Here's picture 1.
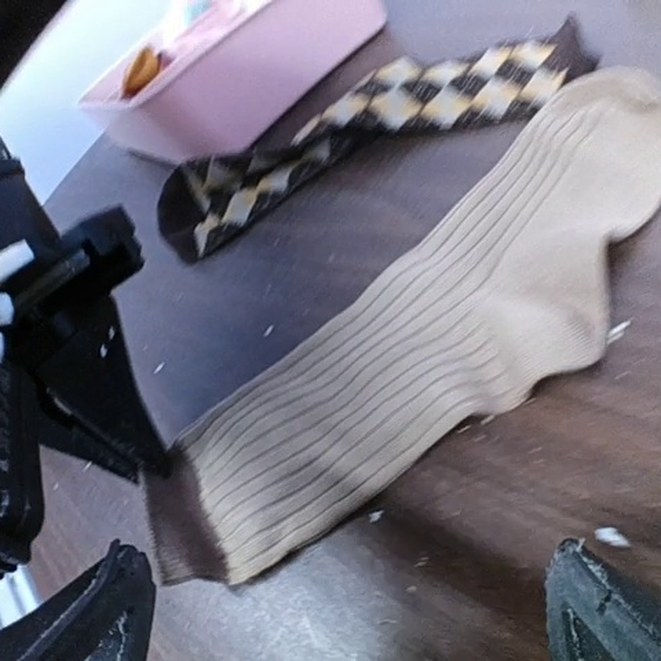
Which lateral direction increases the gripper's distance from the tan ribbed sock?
left

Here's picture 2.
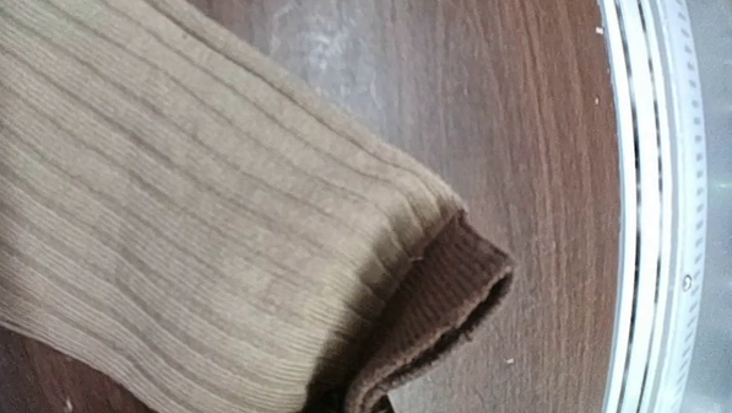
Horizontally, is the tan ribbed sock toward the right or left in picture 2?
left

